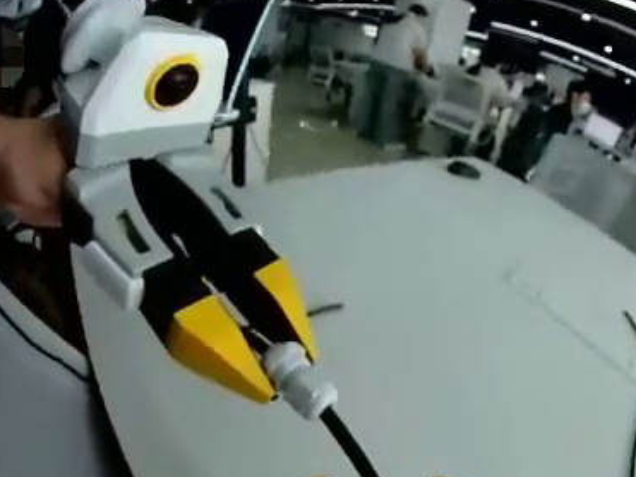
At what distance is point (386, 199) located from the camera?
71.7 cm

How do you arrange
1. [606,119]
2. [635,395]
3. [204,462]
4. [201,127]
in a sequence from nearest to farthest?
[201,127]
[204,462]
[635,395]
[606,119]

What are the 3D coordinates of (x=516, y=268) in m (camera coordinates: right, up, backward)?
(0.344, -0.042, -0.563)

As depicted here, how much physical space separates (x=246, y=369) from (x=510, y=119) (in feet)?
11.918

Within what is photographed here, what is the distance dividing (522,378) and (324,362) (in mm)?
235

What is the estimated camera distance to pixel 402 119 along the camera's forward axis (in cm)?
348.4

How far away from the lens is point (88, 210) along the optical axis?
0.429 feet

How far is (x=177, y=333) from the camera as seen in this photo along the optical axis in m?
0.122

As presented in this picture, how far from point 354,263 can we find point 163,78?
406 mm

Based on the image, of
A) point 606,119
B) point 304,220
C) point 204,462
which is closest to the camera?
point 204,462

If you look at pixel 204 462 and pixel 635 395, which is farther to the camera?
pixel 635 395

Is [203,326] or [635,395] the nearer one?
[203,326]

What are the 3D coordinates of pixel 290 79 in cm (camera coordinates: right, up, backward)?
(-46.4, 238.5, -507.2)

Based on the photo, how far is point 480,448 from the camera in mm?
275

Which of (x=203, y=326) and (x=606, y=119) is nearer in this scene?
(x=203, y=326)

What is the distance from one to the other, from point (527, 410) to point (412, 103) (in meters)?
3.541

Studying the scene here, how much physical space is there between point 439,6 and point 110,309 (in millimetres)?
5067

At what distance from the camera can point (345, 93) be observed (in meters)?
4.277

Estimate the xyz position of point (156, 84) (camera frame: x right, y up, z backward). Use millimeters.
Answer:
(-72, 70, -140)

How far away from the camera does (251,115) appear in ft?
2.488

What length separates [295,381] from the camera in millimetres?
121

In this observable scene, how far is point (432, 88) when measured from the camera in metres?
3.105

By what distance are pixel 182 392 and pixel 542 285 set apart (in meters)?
0.565
